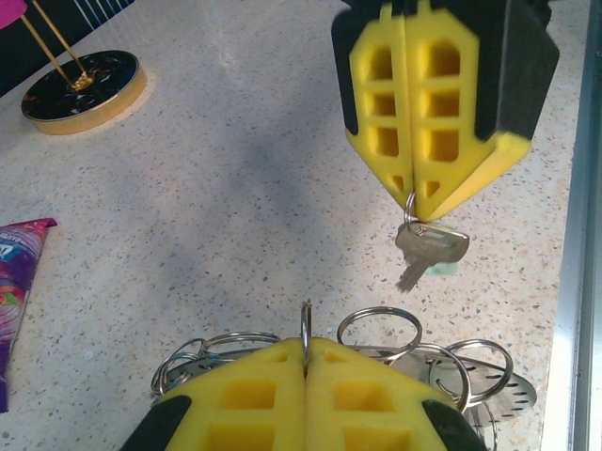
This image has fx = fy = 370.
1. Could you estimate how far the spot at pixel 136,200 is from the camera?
34.9 cm
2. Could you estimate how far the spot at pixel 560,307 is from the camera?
22.9 cm
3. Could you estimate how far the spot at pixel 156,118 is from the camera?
42.6 cm
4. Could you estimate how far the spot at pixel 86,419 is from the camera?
23.5 cm
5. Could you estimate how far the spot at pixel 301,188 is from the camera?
32.4 cm
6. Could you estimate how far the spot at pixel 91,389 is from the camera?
24.6 cm
